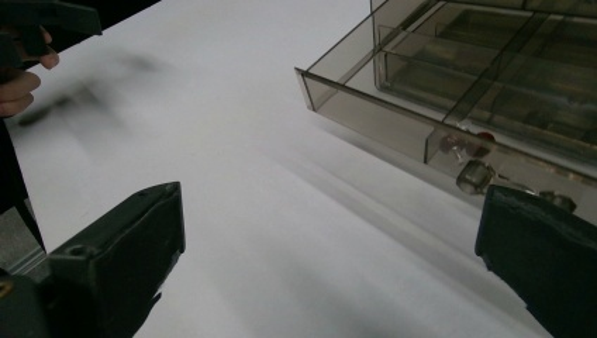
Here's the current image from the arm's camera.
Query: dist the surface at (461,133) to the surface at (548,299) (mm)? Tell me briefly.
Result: About 61 mm, straight-line.
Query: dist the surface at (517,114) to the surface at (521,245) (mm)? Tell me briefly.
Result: About 122 mm, straight-line.
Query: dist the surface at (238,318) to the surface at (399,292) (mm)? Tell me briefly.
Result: About 79 mm, straight-line.
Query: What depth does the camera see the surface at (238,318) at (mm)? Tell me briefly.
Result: Looks like 151 mm.
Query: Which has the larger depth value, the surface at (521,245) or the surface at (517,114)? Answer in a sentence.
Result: The surface at (517,114) sits farther back.
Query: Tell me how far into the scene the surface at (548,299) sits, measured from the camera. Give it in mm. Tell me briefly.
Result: Maybe 67 mm.
